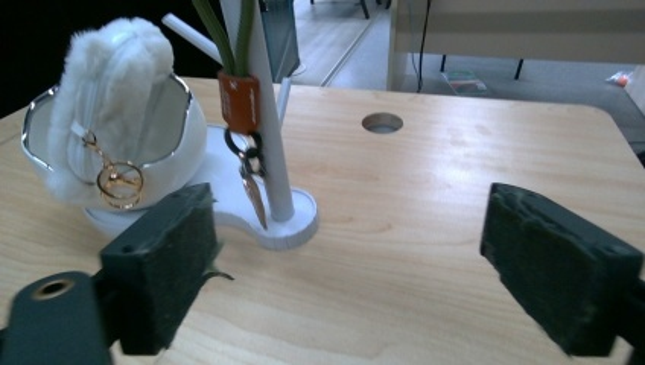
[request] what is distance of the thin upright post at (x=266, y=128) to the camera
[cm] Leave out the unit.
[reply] 22.2
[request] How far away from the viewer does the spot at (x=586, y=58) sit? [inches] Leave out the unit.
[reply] 48.9
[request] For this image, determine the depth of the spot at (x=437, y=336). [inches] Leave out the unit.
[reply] 8.1
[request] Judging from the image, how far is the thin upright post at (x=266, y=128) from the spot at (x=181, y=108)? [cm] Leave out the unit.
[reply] 10.7
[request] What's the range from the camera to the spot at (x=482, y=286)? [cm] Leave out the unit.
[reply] 23.0
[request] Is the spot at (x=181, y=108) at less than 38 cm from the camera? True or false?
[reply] true
